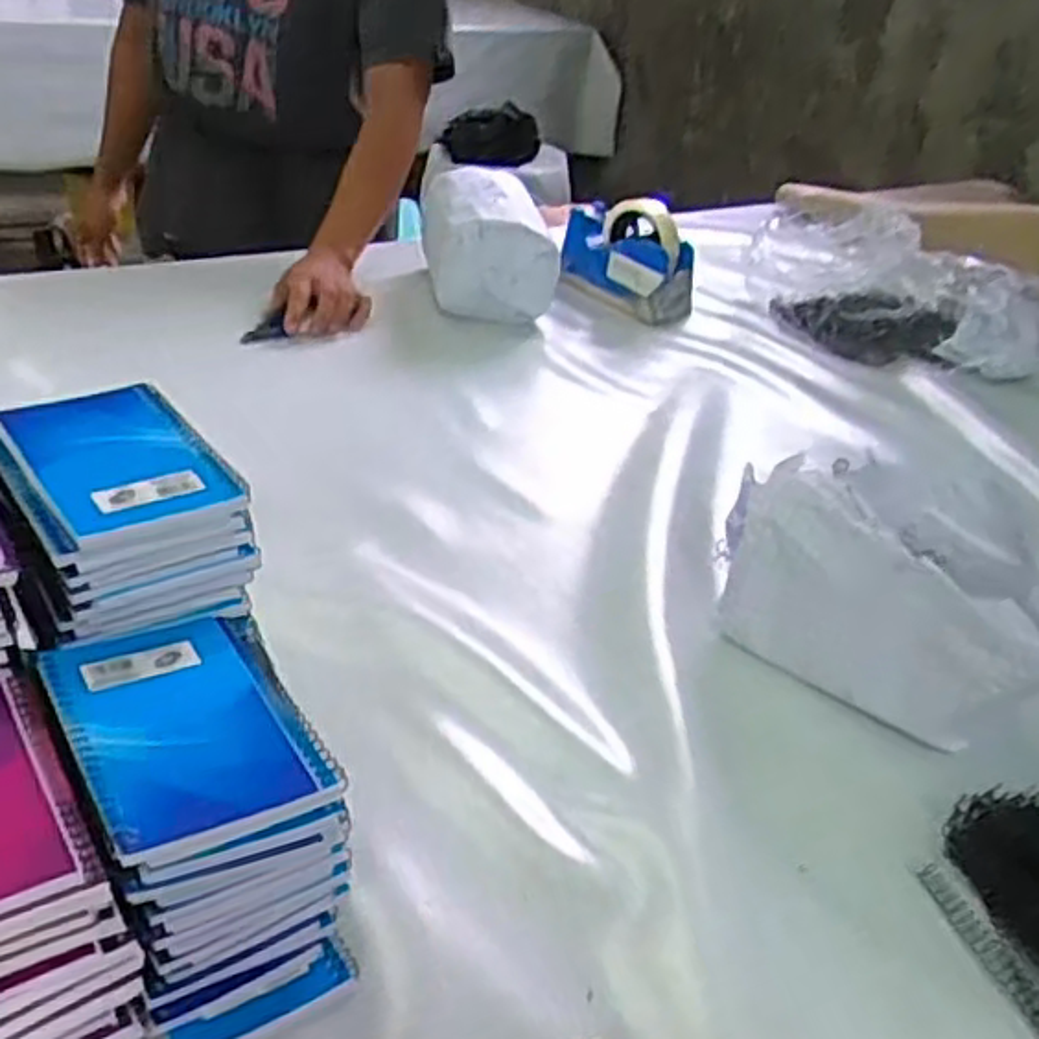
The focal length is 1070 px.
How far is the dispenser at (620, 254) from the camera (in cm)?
121.9
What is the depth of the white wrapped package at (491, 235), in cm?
117.0
